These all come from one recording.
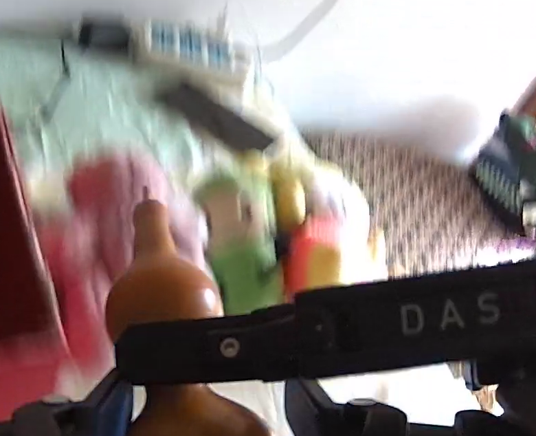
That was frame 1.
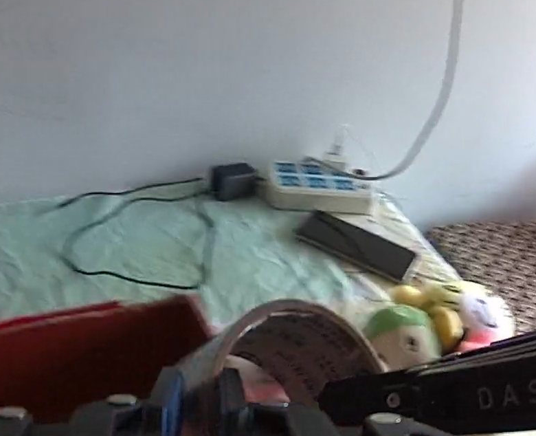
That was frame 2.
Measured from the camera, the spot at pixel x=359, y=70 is 836 millimeters away.
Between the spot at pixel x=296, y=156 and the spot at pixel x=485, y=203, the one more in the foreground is the spot at pixel x=296, y=156.
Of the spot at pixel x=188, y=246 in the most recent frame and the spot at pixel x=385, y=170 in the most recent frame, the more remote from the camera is the spot at pixel x=385, y=170 in the most recent frame.
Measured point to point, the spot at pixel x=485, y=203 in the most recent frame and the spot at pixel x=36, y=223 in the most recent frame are 960 millimeters apart.
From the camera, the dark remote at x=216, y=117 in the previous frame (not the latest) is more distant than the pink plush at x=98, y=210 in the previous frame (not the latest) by 358 millimeters.
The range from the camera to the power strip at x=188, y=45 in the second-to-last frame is 733 millimeters.
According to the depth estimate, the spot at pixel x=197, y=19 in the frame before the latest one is 767 millimeters from the camera.
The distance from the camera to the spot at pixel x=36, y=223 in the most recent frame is 675 millimeters.
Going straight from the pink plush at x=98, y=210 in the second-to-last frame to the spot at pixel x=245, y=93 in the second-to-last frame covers 469 millimeters.
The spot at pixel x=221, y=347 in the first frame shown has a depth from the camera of 101 millimeters.
